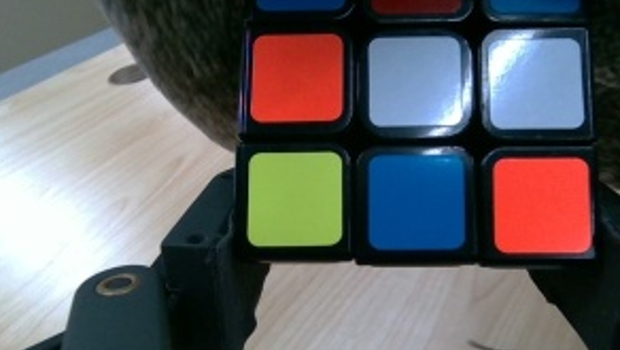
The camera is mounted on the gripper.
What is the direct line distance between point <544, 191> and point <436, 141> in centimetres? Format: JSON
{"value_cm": 2.0}
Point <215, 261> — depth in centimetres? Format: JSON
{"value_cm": 7.4}
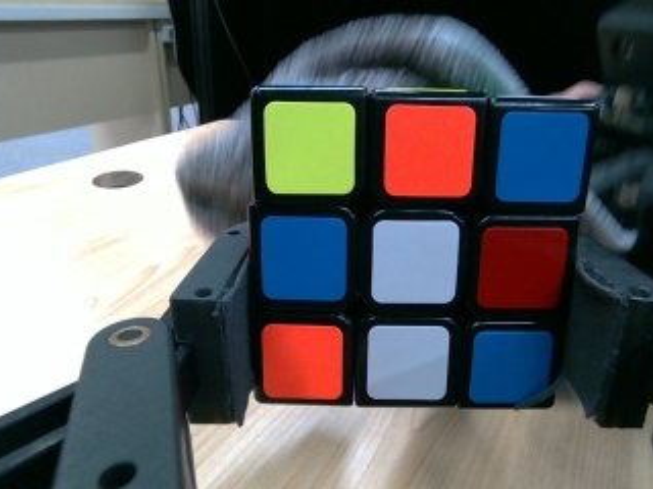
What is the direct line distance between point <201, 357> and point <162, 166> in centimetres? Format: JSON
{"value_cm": 47.6}
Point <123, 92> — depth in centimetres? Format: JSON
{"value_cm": 171.5}
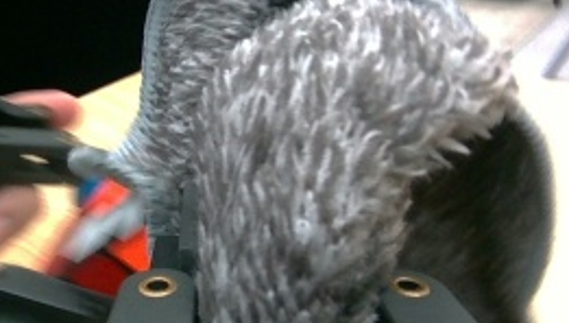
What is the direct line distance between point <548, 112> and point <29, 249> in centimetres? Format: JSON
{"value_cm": 43.7}
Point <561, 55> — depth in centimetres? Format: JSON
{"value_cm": 166.6}
